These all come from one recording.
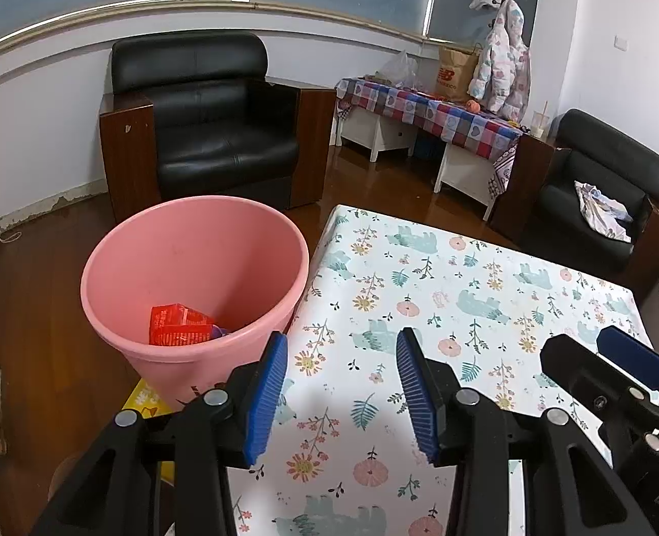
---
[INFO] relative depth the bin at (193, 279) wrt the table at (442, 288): 6 cm
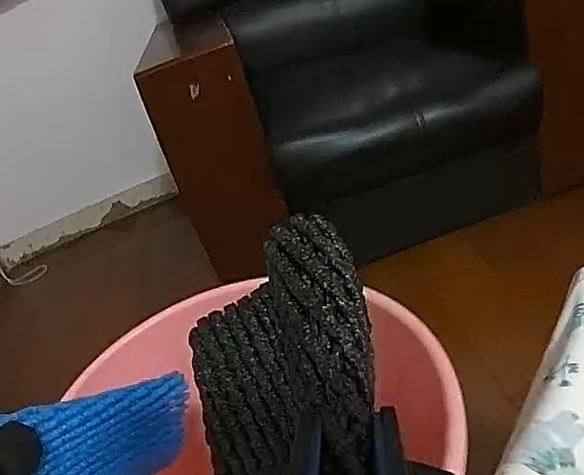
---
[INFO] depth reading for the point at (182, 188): 101 cm
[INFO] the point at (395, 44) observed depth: 129 cm
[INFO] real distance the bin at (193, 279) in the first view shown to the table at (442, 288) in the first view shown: 31 cm
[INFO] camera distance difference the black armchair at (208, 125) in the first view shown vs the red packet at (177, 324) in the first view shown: 85 cm
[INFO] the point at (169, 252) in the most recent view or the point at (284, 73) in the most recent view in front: the point at (284, 73) in the most recent view
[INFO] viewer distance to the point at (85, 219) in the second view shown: 178 cm
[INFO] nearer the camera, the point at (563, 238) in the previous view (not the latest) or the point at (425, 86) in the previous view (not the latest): the point at (563, 238) in the previous view (not the latest)
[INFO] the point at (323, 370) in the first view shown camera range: 24 cm
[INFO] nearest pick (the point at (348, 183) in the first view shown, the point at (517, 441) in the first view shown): the point at (517, 441) in the first view shown
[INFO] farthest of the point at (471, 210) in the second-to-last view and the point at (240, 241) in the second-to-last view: the point at (471, 210) in the second-to-last view
